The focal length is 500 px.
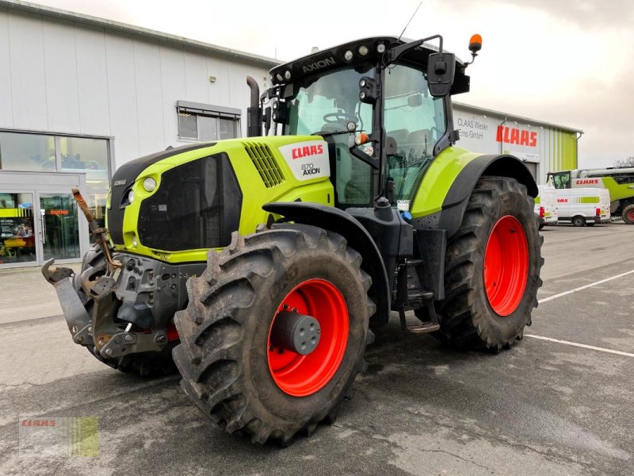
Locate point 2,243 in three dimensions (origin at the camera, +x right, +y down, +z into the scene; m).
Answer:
(-8.10, 0.13, 12.80)

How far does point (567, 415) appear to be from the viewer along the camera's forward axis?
3309 mm

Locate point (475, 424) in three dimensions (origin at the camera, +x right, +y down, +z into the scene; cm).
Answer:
(101, 119, 317)

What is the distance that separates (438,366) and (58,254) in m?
12.6

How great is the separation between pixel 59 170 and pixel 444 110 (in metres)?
12.0

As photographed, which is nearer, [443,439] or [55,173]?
[443,439]

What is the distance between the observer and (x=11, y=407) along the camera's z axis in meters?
3.62

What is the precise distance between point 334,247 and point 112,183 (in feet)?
5.90

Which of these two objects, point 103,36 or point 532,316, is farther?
point 103,36

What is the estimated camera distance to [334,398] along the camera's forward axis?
3.10m

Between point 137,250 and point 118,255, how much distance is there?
0.30 meters

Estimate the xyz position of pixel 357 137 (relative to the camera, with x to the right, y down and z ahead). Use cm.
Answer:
(32, -80, 395)

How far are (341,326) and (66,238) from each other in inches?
507

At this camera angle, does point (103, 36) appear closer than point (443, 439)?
No

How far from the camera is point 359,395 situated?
11.9 ft

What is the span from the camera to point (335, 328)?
10.6ft

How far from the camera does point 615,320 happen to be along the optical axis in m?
6.05

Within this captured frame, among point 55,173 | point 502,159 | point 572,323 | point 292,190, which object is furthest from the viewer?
point 55,173

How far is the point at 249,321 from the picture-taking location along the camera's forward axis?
260cm

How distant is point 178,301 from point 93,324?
522 millimetres

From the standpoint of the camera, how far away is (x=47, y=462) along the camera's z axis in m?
2.80

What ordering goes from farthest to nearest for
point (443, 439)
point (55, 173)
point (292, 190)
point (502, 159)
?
1. point (55, 173)
2. point (502, 159)
3. point (292, 190)
4. point (443, 439)

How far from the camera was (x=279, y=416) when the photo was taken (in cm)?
279
